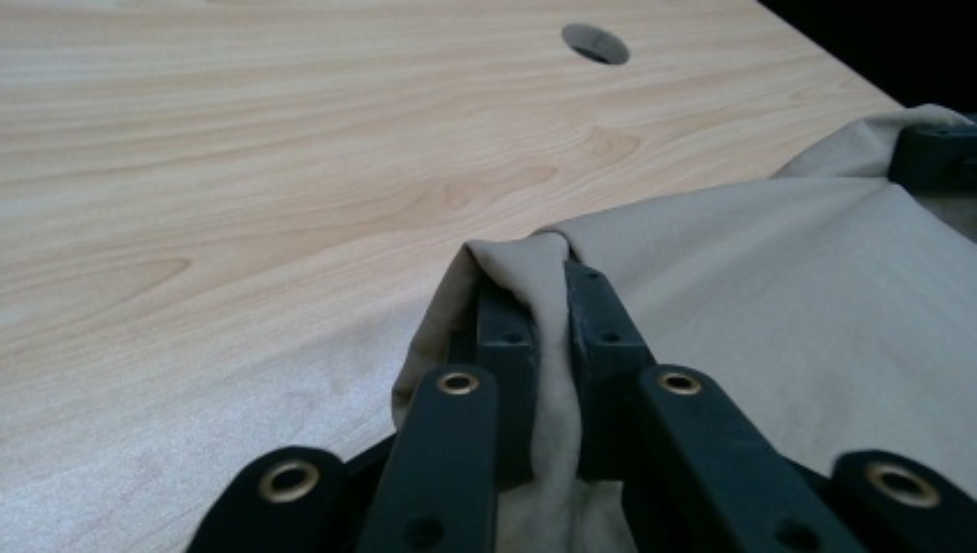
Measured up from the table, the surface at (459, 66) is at 0 centimeters.
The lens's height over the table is 15 centimeters.
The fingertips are 7 centimeters off the table.
